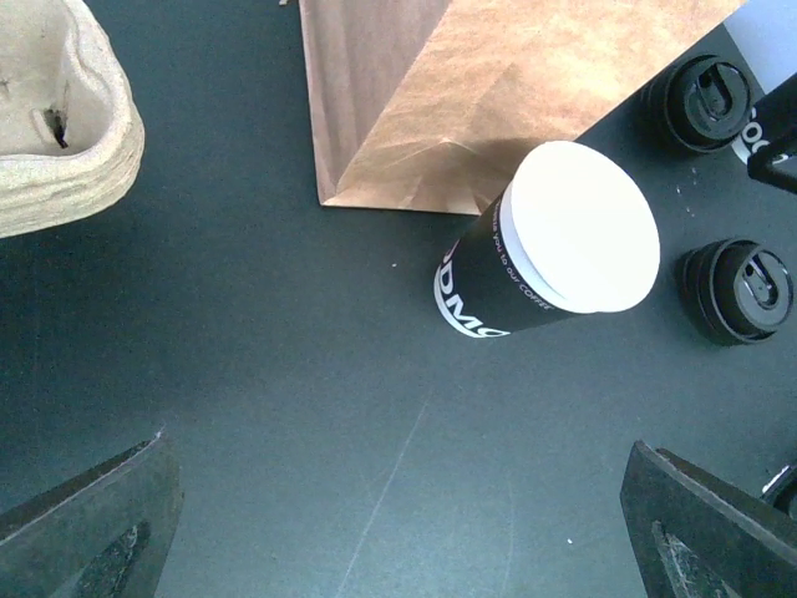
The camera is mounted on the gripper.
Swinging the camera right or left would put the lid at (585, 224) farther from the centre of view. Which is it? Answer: left
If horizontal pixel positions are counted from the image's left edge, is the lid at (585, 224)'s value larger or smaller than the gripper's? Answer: larger
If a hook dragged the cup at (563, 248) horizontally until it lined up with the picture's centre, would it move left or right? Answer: left
